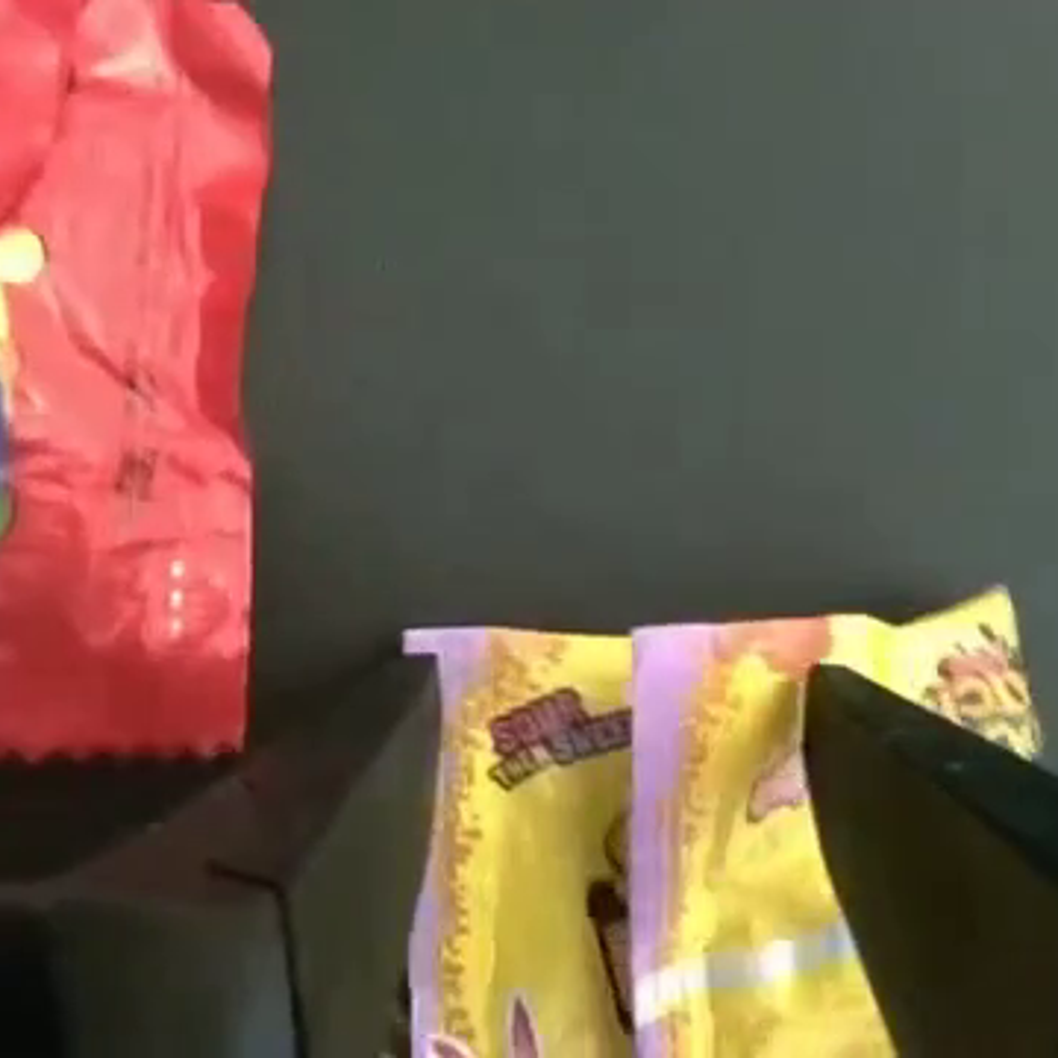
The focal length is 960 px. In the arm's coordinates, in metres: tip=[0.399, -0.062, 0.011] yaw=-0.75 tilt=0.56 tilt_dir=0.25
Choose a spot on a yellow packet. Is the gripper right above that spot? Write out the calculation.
Yellow packet: pixel (730, 839)
Where the gripper would land: (633, 691)
Error right in the picture ≈ 0.011 m
Error up in the picture ≈ -0.017 m
Picture right, in the arm's axes = (cos(yaw), sin(yaw)) = (cos(-0.75), sin(-0.75)) = (0.732, -0.682)
Picture up, in the arm's axes = (-sin(yaw), cos(yaw)) = (0.682, 0.732)
Move = error right × picture right + error up × picture up = 0.011 × (0.732, -0.682) + (-0.017) × (0.682, 0.732) = (-0.004, -0.020) m
Goal = tip + move = (0.399, -0.062) + (-0.004, -0.020) = (0.395, -0.082) m
Distance to move = √((-0.004)² + (-0.020)²) = 0.02040 m
Lined up (within 0.02 m)? 0.02040 ≥ 0.02, so no
